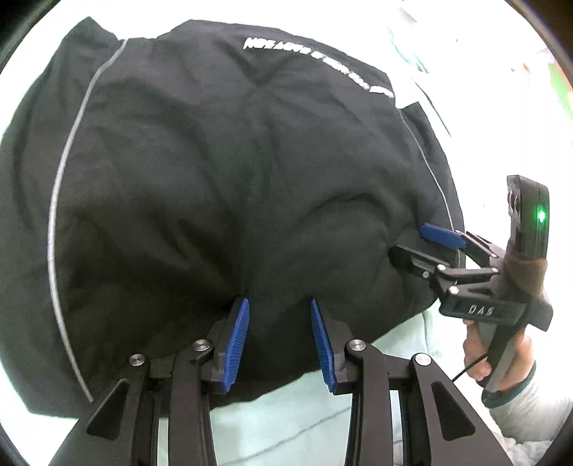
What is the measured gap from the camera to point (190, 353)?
2.80 inches

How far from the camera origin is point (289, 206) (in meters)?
0.13

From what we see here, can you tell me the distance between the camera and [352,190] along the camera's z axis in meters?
0.14

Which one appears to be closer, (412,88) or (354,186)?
(354,186)

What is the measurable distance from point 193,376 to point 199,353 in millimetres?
12

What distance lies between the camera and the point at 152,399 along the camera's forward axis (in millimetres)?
55

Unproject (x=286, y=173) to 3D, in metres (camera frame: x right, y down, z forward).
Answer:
(0.003, -0.044, 0.131)

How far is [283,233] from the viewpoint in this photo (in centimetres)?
12.6

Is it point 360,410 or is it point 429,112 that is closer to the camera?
point 360,410

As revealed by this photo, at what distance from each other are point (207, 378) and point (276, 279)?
71mm

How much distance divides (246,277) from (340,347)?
0.208 ft

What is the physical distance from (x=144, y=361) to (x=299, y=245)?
0.10 meters

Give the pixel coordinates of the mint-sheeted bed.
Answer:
(287, 423)

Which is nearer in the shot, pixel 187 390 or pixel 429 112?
pixel 187 390

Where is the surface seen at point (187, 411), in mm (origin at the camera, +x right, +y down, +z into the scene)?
(-26, 47, 46)

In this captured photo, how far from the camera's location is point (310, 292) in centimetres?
13.0

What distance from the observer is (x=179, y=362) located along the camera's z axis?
0.07 meters

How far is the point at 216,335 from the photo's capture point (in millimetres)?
85
